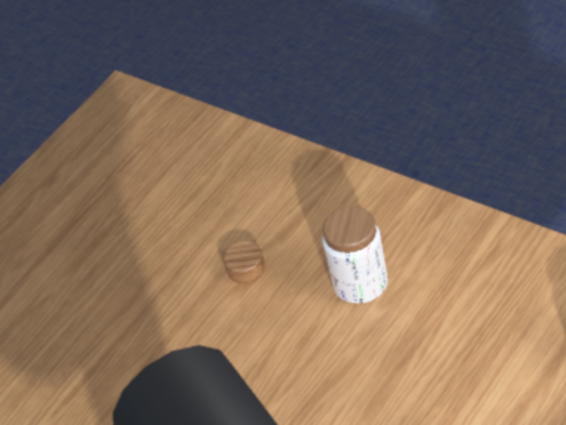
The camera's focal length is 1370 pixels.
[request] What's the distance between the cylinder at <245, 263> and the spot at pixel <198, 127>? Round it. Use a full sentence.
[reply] The spot at pixel <198, 127> lies at a distance from the cylinder at <245, 263> of about 27 centimetres.
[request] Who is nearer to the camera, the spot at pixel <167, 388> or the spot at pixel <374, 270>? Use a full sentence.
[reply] Looking at the spot at pixel <167, 388> and the spot at pixel <374, 270>, what sits nearer the lens is the spot at pixel <167, 388>.
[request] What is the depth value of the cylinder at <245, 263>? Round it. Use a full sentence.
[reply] The camera's distance to the cylinder at <245, 263> comes out to 159 centimetres.
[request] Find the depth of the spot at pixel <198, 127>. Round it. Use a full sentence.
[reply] Along the camera's viewing axis, the spot at pixel <198, 127> is 180 centimetres out.
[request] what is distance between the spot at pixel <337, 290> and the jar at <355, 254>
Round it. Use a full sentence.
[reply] The jar at <355, 254> lies at a distance from the spot at pixel <337, 290> of about 7 centimetres.
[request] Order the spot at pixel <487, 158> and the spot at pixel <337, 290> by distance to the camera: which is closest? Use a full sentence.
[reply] Measured from the camera, the closer of the spot at pixel <487, 158> and the spot at pixel <337, 290> is the spot at pixel <337, 290>.
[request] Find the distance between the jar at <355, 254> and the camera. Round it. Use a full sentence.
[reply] From the viewpoint of this photo, the jar at <355, 254> is 149 centimetres away.
